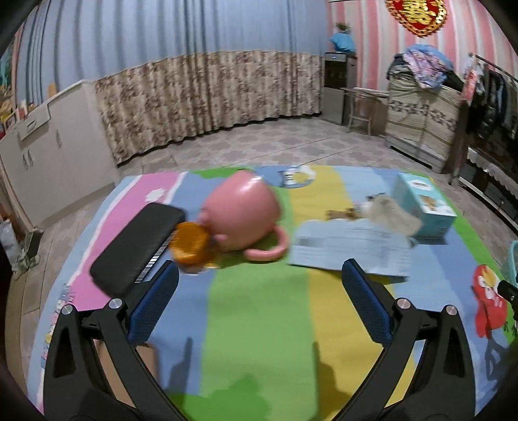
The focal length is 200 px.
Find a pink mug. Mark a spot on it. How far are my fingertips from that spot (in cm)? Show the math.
Where the fingertips would meet: at (258, 258), depth ≈ 13.1 cm
Pink mug: at (243, 214), depth ≈ 19.4 cm
Forward = object depth − fingertip depth = 19.4 − 13.1 = 6.3 cm
Right of the fingertips ≈ -1.5 cm
Down from the fingertips ≈ -2.7 cm
Distance = √(forward² + right² + down²) = √(6.3² + (-1.5)² + (-2.7)²) = 7.0 cm
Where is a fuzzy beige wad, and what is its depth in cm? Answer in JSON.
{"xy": [392, 214], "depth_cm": 22.1}
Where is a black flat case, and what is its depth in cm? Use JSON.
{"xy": [136, 246], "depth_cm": 21.1}
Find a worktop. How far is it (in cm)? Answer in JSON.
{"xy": [259, 324], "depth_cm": 15.4}
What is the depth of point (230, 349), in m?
0.135
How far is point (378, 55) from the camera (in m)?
1.629
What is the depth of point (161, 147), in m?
1.975
